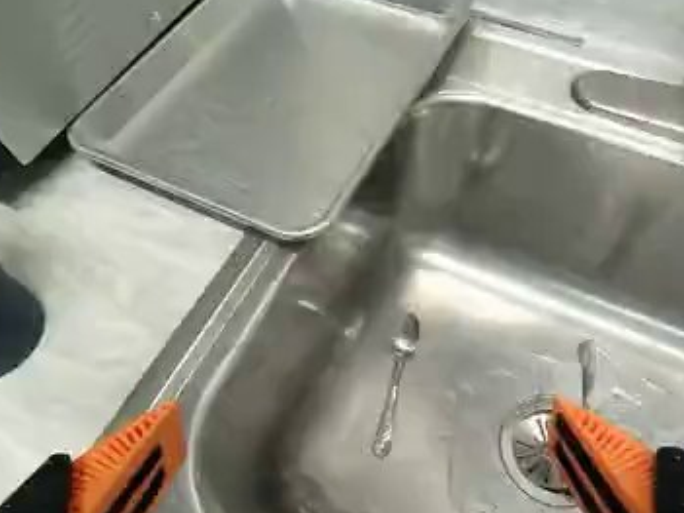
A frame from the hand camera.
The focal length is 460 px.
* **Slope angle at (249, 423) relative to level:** 87°
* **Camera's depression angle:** 58°
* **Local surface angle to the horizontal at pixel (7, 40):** 89°
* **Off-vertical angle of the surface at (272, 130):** 88°
